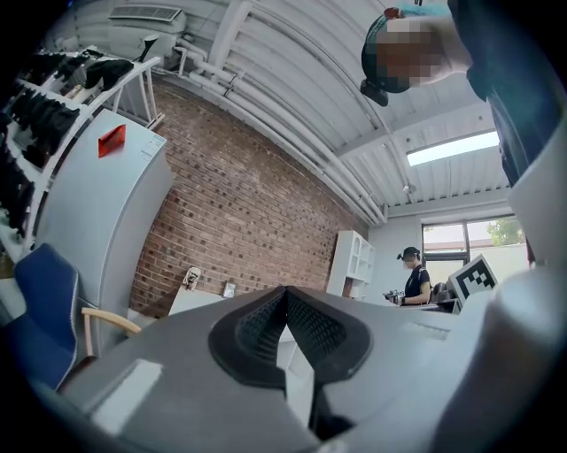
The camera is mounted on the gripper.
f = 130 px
Prompt: As seen in the photo, which lies farther from the camera: the spot at pixel (256, 328) or the spot at pixel (233, 264)?
Response: the spot at pixel (233, 264)

Prompt: which of the spot at pixel (323, 200) and the spot at pixel (232, 319) does the camera see from farther away
Response: the spot at pixel (323, 200)

Prompt: Give me the range from the camera to the spot at pixel (285, 103). Use metres.
Response: 1.24 meters

Prompt: Depth comparison between the spot at pixel (335, 251) and the spot at pixel (275, 127): which is farther?
Response: the spot at pixel (335, 251)

Prompt: How far off is the spot at pixel (323, 200) from the spot at pixel (285, 103) (metres)?
Response: 1.36 meters

